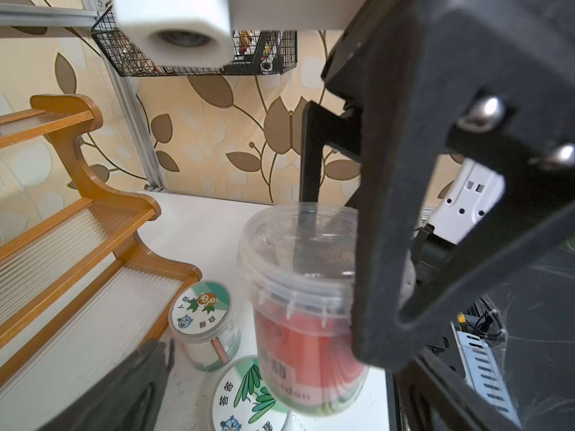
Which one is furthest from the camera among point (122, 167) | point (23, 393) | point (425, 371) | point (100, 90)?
point (122, 167)

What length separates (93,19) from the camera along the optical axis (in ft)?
1.84

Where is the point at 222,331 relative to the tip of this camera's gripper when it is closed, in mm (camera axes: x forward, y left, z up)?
(214, 82, -90)

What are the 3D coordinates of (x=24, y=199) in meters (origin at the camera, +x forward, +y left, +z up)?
(0.490, 0.550, 0.031)

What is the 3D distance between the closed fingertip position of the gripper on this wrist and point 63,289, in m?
0.29

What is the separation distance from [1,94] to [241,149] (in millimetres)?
480

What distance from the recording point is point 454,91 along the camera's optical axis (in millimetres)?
43

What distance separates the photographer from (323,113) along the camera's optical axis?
0.13m

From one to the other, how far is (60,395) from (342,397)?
0.42 m

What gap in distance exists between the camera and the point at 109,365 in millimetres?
343

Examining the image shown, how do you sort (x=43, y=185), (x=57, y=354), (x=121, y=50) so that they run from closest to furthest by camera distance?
(x=57, y=354), (x=121, y=50), (x=43, y=185)

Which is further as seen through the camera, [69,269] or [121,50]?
[121,50]

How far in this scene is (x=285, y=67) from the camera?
0.46 metres

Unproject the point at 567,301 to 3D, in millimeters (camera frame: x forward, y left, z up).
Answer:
(407, -463, -133)

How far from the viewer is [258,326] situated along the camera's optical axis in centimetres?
9.0

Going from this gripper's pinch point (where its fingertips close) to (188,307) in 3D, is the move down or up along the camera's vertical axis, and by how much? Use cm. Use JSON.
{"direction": "down", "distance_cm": 6.4}

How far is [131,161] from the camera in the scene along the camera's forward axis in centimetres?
72.9

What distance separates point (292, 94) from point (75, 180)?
46.2 centimetres

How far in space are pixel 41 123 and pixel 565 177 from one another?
0.41 m

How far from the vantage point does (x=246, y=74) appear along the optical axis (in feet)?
1.44

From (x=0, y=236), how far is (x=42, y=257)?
11.54 inches

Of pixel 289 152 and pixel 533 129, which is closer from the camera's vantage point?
pixel 533 129

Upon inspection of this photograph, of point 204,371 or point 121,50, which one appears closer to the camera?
point 204,371

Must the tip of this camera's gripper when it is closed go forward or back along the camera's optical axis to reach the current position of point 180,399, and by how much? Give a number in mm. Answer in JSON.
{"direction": "forward", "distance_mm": 215}

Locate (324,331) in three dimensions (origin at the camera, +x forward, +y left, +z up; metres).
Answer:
(0.074, -0.011, -0.033)

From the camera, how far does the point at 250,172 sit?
722 millimetres

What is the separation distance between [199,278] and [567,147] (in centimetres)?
46.5
